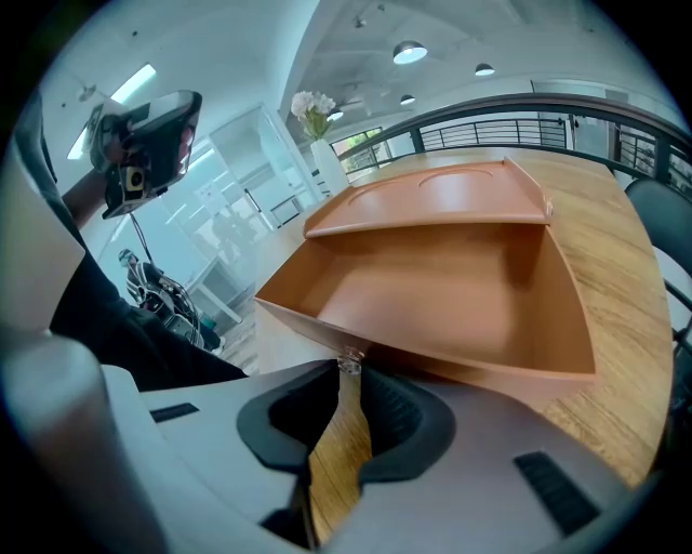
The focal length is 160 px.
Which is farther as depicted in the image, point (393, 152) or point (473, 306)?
point (393, 152)

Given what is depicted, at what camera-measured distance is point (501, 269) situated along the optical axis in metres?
0.13

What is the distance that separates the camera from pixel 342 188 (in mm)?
499

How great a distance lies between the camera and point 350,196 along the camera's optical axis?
0.780 feet

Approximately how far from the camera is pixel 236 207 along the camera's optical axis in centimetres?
219.0

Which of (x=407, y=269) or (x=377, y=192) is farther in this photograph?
(x=377, y=192)

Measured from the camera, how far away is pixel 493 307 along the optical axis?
0.367ft

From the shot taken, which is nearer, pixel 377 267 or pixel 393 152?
pixel 377 267

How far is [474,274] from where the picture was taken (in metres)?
0.14

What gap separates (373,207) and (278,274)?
130 millimetres

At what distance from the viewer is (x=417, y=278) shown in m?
0.15

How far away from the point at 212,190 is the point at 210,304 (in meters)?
1.87

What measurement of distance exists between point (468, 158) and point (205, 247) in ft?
10.58

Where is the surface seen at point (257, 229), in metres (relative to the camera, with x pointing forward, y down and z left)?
(2.485, -0.805, 1.529)

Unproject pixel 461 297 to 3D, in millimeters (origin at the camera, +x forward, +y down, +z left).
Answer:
(133, 18, -104)

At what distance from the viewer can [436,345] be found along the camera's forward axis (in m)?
0.12

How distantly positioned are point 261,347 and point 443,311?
0.780 ft

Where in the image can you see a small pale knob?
(348,363)
